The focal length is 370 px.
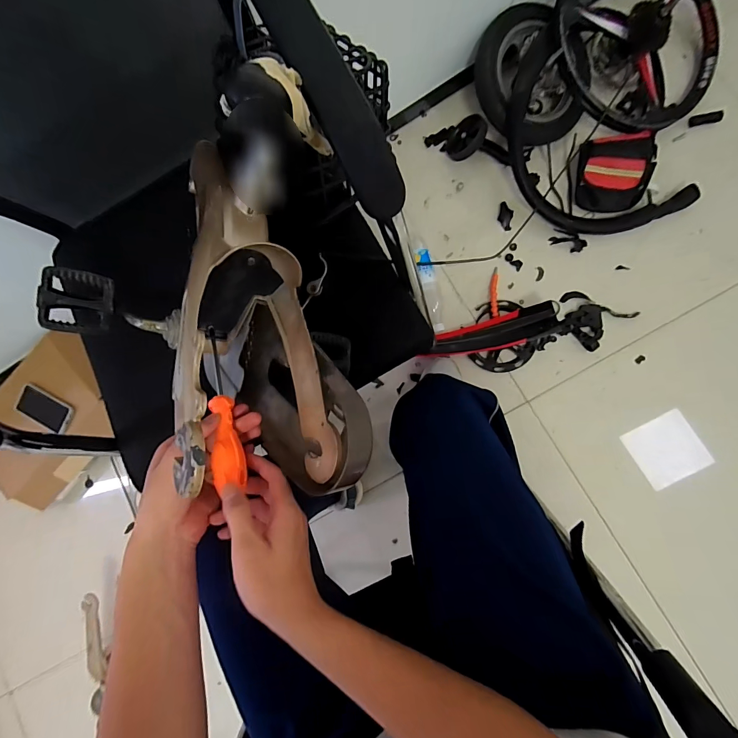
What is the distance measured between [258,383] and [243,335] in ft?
0.20

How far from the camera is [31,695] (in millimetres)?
1036

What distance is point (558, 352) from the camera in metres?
0.89

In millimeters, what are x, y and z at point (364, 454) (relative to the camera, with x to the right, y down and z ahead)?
(-3, 71, 307)

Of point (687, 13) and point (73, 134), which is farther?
point (687, 13)

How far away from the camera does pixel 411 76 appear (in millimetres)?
922

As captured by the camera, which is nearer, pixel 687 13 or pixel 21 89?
pixel 21 89

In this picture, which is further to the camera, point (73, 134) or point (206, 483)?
point (73, 134)

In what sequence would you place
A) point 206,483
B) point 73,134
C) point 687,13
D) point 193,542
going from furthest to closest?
point 687,13 → point 73,134 → point 206,483 → point 193,542

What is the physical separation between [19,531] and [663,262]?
6.091 ft

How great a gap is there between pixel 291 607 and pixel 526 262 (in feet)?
2.95

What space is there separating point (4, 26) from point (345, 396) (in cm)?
60.4

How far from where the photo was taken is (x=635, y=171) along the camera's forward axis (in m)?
0.83

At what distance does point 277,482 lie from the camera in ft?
1.14

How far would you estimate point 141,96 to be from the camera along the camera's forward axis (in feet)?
1.77

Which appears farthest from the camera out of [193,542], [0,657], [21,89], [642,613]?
[0,657]

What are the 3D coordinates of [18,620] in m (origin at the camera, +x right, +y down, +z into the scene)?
(-1.019, 0.731, 1.079)

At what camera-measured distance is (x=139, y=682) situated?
0.28m

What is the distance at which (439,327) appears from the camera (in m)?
0.89

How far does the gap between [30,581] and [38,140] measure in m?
1.22

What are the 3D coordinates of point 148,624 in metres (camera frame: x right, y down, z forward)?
(-0.173, 0.201, 0.291)

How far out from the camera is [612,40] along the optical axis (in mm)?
860

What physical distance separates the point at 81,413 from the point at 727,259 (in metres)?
1.61
